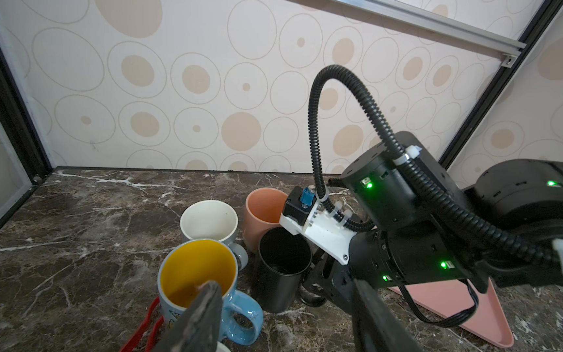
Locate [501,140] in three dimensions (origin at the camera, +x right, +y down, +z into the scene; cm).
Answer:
(69.3, -10.4, 67.1)

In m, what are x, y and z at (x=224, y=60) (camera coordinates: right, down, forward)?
(-0.125, -0.240, 0.483)

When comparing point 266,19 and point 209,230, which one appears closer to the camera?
point 209,230

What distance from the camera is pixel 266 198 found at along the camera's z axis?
43.0cm

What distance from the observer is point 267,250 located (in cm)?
36.9

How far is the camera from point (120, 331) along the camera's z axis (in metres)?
0.30

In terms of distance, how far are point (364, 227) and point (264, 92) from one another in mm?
411

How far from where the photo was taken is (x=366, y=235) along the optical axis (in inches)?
9.48

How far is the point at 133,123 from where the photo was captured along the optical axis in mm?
510

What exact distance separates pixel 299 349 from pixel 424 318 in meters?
0.17

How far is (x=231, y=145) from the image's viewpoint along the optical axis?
0.60 m

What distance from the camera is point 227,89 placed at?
0.52m

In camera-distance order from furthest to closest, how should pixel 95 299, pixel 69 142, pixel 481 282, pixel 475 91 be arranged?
pixel 475 91 → pixel 69 142 → pixel 95 299 → pixel 481 282

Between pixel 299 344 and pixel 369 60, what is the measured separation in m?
0.59

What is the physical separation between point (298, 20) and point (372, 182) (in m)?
0.43

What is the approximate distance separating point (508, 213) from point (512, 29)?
777mm

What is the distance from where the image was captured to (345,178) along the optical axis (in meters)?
0.21

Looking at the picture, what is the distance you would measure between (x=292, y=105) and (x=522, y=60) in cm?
69.1

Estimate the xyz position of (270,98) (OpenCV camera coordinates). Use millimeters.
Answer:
(-28, -186, 556)

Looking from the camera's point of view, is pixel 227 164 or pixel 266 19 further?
pixel 227 164

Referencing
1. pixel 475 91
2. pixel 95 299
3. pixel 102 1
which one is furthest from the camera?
pixel 475 91

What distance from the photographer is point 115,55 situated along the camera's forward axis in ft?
1.42

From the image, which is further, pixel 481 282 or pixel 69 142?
pixel 69 142
